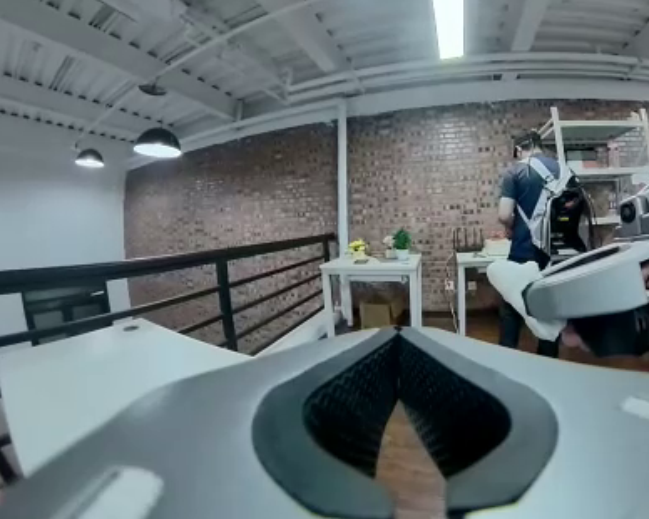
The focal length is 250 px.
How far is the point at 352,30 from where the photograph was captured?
74.25 inches

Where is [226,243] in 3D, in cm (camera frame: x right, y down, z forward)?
(-149.1, -20.9, 395.2)

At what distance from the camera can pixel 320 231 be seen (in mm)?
3160

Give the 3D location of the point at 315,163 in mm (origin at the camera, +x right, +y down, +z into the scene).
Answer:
(-151, -1189, 3071)

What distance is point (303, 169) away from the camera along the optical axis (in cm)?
316.0

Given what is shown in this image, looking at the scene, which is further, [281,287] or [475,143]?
[281,287]

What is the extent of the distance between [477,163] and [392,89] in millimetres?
1355

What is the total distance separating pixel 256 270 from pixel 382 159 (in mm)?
2294

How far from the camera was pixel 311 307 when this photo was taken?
3.28 m

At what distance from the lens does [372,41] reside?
6.613 ft

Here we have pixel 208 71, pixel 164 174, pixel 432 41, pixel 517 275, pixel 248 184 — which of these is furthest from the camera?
pixel 164 174

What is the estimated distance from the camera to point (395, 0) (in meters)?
1.41

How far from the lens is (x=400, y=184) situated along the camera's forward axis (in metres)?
2.63

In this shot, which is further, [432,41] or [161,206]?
[161,206]

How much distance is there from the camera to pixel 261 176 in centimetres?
348.5

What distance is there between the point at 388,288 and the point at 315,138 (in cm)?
207.3

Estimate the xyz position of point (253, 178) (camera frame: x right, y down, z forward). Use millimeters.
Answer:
(-1043, -1112, 3560)

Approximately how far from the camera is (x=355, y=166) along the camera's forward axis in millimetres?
2834

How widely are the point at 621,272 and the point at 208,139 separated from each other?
4.82m

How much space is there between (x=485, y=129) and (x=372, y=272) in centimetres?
196.0

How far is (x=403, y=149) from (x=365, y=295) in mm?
1747

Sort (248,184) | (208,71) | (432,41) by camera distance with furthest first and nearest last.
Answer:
1. (248,184)
2. (208,71)
3. (432,41)

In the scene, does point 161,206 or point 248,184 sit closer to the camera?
point 248,184
